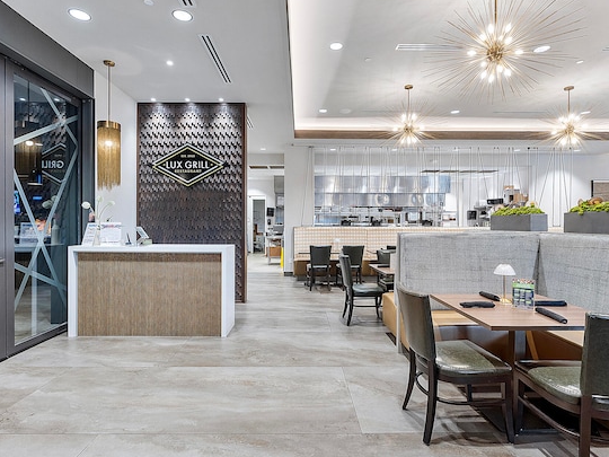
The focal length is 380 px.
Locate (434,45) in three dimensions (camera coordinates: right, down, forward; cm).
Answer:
(170, -238, 497)

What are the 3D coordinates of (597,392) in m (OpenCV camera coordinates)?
(1.43, 0.80, 1.86)

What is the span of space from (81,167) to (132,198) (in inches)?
50.7

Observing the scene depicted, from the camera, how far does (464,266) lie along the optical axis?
402 cm

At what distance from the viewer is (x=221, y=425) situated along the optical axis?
2.57 m

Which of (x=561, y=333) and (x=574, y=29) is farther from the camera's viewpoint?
(x=574, y=29)

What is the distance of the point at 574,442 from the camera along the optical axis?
2386 mm

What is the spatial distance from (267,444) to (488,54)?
4149 mm

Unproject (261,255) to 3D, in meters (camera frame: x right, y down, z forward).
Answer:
(-1.79, 1.12, 15.69)

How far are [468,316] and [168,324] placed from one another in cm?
349

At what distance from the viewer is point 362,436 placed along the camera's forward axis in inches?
96.4

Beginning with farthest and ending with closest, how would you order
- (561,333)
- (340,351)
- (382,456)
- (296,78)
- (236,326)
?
(296,78) > (236,326) > (340,351) > (561,333) > (382,456)

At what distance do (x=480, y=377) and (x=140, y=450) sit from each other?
6.93 feet

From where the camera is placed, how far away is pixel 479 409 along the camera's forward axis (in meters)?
2.86

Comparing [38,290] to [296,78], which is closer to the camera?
[38,290]

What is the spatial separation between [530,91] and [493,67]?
3.31m

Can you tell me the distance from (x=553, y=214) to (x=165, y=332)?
11008 mm

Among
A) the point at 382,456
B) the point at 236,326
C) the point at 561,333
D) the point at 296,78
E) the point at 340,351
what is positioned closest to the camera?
the point at 382,456

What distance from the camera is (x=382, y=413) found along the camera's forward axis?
2.74 m

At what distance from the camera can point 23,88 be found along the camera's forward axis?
413cm

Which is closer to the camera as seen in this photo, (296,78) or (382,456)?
(382,456)

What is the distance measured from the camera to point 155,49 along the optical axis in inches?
175

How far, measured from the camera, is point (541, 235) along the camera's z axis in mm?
3973
